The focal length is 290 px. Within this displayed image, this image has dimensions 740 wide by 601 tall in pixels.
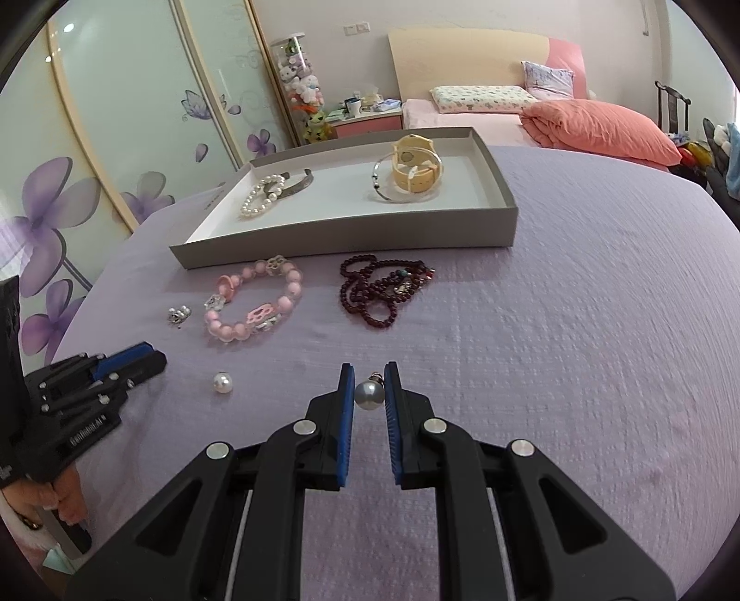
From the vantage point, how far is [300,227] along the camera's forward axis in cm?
20.6

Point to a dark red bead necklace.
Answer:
[383,291]

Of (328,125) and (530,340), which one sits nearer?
(530,340)

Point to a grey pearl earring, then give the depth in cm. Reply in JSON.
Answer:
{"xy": [368, 393], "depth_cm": 11.9}

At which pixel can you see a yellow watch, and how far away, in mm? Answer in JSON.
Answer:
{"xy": [413, 164], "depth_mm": 276}

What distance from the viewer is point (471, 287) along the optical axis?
0.179m

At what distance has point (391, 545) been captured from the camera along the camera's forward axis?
0.306 ft

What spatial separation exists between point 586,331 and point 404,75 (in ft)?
6.935

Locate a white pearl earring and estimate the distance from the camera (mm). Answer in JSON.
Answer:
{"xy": [222, 382], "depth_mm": 159}

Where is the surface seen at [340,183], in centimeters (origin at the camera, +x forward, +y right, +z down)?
(31.1, -3.3, -13.5)

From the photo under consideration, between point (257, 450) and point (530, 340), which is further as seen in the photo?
point (530, 340)

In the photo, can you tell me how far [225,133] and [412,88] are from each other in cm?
129.4

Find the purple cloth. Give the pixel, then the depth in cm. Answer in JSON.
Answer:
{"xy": [555, 323], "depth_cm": 14.7}

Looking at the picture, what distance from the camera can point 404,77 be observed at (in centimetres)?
153.6

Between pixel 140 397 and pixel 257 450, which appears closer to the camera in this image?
pixel 257 450

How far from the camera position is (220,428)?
147mm

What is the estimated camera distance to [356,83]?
1653 mm

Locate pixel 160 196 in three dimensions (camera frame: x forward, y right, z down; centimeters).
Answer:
(86.6, -84.0, -42.0)

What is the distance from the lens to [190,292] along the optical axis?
244mm

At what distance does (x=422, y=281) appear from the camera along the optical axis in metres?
0.187

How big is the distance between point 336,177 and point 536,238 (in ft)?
0.780

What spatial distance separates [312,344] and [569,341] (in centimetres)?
15.9
